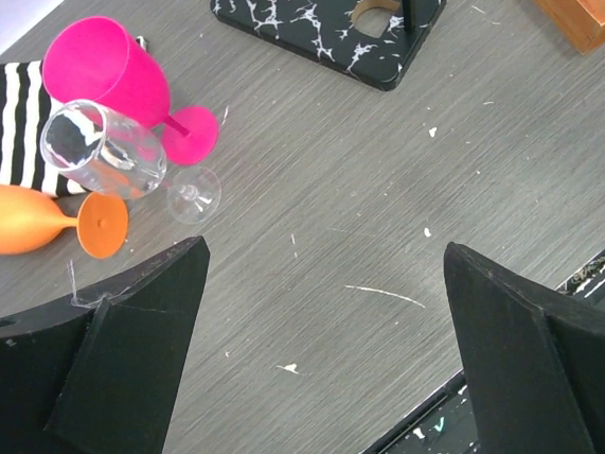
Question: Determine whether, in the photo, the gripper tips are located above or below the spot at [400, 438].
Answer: above

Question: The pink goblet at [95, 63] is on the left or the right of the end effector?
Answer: left

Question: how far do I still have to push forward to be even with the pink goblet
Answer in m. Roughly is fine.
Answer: 0.26

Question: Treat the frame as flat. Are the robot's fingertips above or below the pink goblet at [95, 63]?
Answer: below

